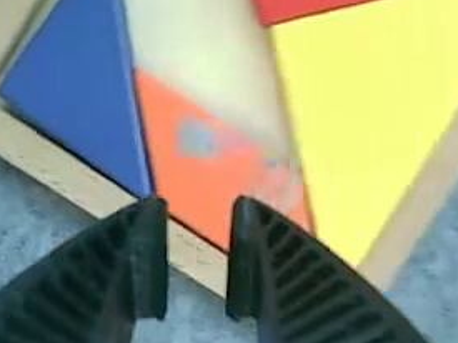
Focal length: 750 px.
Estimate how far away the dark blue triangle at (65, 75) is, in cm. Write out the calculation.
Real size ≈ 3.3 cm
Edge pixels: (1, 85), (133, 65)
Size in pixels = √((133 − 1)² + (85 − 65)²) = 134 px
Distance = focal length × real size ÷ size in pixels = 750 × 3.3 ÷ 134 = 18.5 cm
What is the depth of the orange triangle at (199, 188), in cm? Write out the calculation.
Real size ≈ 2.7 cm
Edge pixels: (179, 221), (236, 129)
Size in pixels = √((236 − 179)² + (221 − 129)²) = 108 px
Distance = focal length × real size ÷ size in pixels = 750 × 2.7 ÷ 108 = 18.8 cm
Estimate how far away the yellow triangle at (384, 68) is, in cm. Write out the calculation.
Real size ≈ 4.2 cm
Edge pixels: (307, 18), (453, 114)
Size in pixels = √((453 − 307)² + (114 − 18)²) = 175 px
Distance = focal length × real size ÷ size in pixels = 750 × 4.2 ÷ 175 = 18.0 cm
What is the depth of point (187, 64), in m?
0.19
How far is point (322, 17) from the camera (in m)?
0.18
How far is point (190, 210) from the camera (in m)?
0.18
